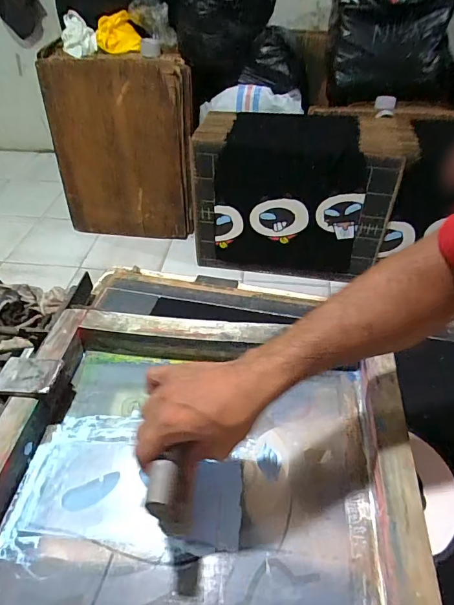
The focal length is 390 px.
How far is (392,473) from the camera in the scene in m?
0.394

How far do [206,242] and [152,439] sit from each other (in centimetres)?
151.3

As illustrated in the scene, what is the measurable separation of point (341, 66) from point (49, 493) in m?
1.797

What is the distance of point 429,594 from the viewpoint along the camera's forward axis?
0.325 metres

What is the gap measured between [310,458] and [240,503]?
9.5 cm

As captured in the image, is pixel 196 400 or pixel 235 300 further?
pixel 235 300

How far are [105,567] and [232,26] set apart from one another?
6.225 feet

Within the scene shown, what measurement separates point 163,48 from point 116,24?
0.246 metres

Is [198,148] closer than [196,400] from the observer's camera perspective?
No

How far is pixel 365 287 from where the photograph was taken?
0.369 meters

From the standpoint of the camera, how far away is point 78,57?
5.282 ft

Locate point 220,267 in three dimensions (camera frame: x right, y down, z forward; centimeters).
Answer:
(-2.9, -16.8, 186.2)

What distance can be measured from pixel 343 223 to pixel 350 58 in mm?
682

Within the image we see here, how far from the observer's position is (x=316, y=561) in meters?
0.379

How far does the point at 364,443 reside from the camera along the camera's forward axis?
0.458 meters

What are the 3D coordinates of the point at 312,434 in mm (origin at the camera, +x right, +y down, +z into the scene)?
(103, 160, 473)

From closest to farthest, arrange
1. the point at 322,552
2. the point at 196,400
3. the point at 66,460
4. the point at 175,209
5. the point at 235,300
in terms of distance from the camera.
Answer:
1. the point at 196,400
2. the point at 322,552
3. the point at 66,460
4. the point at 235,300
5. the point at 175,209

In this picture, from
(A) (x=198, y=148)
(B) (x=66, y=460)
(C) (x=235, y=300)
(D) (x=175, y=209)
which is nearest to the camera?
(B) (x=66, y=460)

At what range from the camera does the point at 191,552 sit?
1.280 ft

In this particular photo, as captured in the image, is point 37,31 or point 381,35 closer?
point 381,35

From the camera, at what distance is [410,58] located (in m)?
1.679

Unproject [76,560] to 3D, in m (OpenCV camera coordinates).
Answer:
(-0.152, 0.261, 0.394)

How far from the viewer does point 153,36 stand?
1.615m
